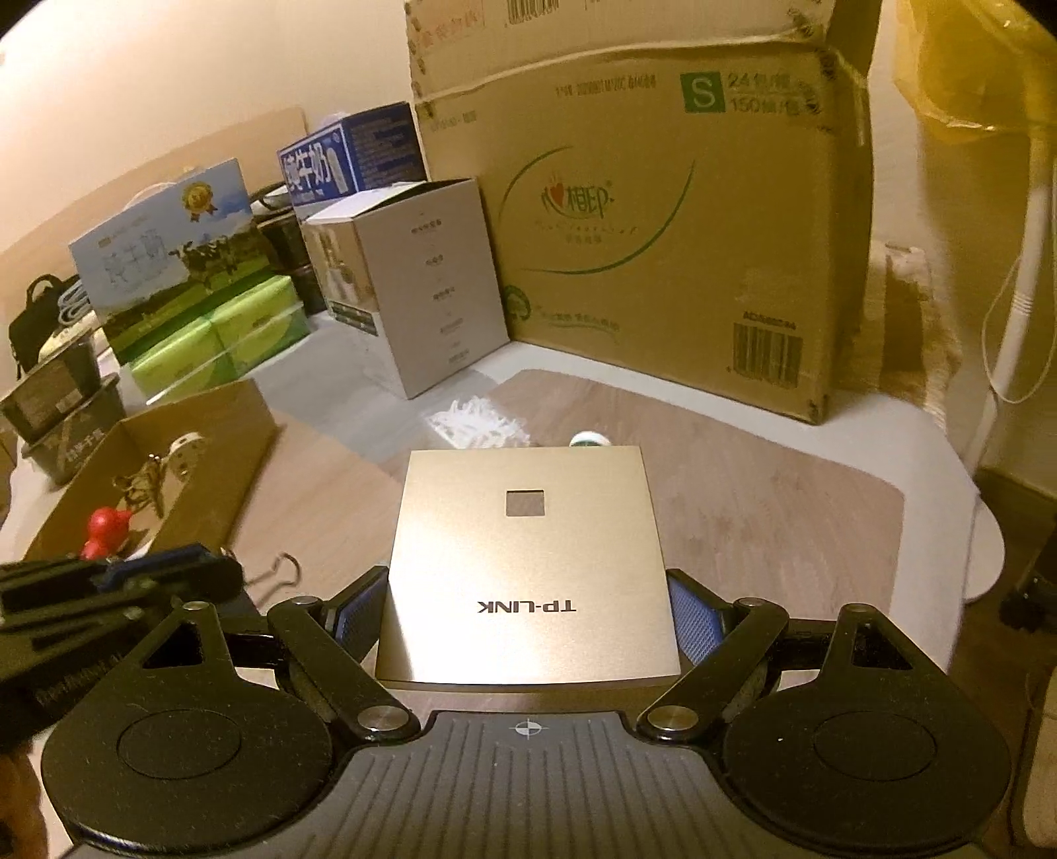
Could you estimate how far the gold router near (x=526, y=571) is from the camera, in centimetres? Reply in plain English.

The gold router near (x=526, y=571) is at a depth of 13.0 cm.

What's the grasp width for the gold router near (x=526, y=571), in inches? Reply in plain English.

A gripper closing on the gold router near (x=526, y=571) needs an opening of about 2.9 in.

